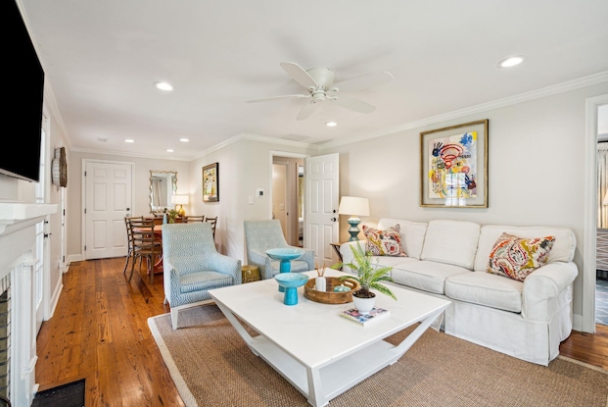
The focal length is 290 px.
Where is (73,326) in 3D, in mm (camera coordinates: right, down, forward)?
(-2173, 1156, 2752)

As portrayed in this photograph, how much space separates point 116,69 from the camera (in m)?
2.35

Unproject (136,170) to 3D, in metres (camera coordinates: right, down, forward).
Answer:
(-3.63, -0.72, 6.33)

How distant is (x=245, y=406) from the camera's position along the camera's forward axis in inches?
66.5

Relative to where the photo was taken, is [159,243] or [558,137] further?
[159,243]

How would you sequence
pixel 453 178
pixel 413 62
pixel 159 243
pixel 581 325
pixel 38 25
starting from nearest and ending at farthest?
pixel 38 25 → pixel 413 62 → pixel 581 325 → pixel 453 178 → pixel 159 243

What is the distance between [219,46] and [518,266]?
2960 mm

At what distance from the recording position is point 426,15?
173cm

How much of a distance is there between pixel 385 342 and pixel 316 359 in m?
1.11

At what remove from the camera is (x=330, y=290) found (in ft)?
7.38

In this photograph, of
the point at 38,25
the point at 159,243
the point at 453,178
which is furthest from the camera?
the point at 159,243

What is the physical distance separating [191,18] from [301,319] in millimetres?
1911

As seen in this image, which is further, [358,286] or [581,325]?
[581,325]

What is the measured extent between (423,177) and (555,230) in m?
1.49

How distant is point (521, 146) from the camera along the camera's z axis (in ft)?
10.0

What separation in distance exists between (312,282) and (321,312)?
40 centimetres

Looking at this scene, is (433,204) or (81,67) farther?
(433,204)

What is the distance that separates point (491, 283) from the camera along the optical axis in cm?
243

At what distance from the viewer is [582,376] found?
202 centimetres

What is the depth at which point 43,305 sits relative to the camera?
279cm

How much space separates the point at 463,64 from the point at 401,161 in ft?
6.17

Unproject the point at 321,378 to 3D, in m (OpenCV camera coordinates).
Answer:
(0.11, 1.07, 1.80)

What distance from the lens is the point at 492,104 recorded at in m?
3.20
